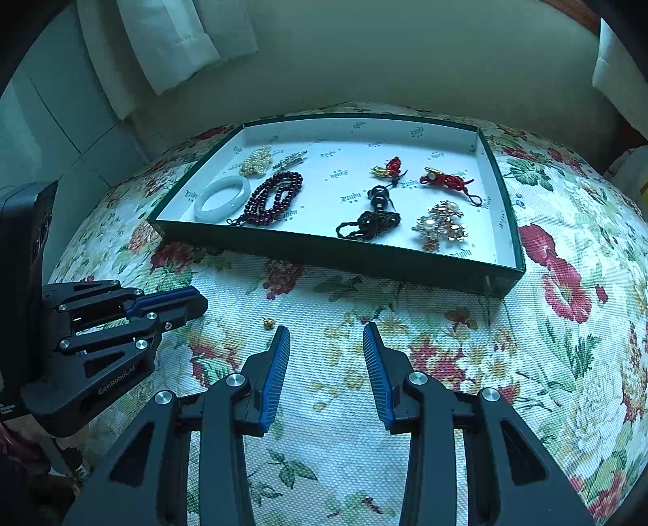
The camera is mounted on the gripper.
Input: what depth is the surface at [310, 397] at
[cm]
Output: 13.2 cm from the camera.
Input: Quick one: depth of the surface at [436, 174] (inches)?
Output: That's 8.2 in.
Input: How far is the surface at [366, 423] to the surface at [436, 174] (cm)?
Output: It's about 21.5 cm.
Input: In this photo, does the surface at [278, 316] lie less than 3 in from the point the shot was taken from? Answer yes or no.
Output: no
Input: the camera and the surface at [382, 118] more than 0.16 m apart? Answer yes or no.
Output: yes
